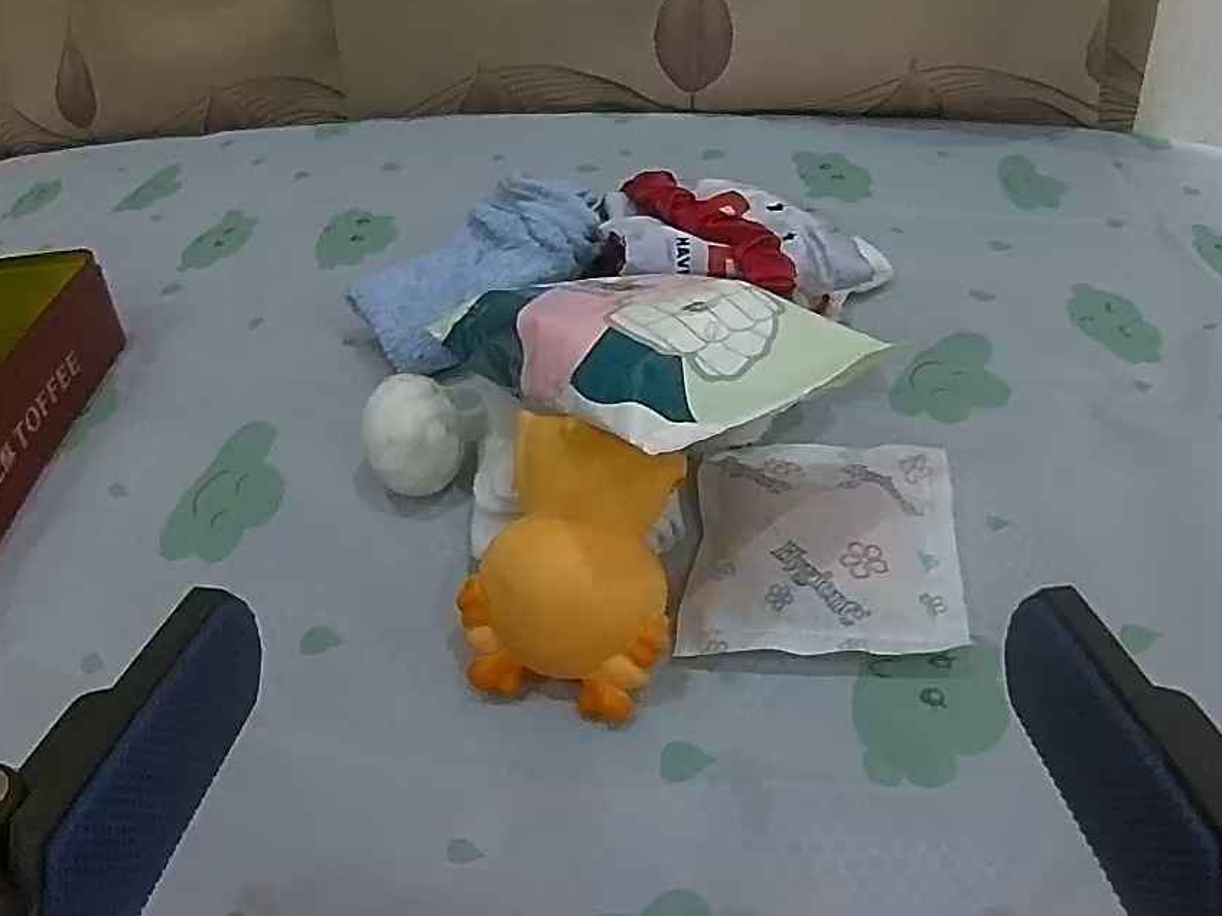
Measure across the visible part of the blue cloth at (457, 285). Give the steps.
Actual size ≈ 10.6 cm
Endpoints: (378, 338), (587, 199)
Apparent size = √((587 − 378)² + (338 − 199)²) = 251 px
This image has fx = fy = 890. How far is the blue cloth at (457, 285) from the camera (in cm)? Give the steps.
Depth = focal length × actual size / apparent size = 890 × 10.6 / 251 = 37.6 cm
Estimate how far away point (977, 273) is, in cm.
42.0
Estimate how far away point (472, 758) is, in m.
0.21
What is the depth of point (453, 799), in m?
0.20
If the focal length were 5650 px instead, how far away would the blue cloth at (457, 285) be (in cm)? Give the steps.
Depth = focal length × actual size / apparent size = 5650 × 10.6 / 251 = 238.6 cm
